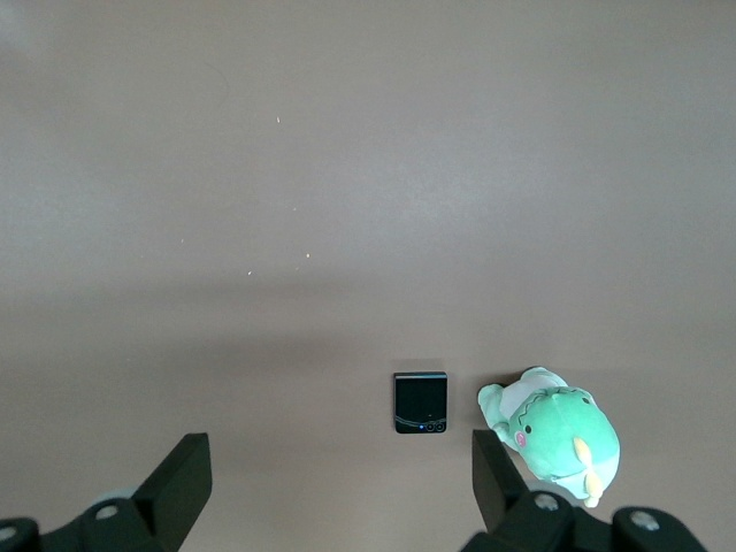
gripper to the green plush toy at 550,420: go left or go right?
right
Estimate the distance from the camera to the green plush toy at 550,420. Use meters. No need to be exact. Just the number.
0.45
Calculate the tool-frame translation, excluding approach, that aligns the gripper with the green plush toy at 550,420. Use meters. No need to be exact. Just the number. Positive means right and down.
[0.20, 0.12]
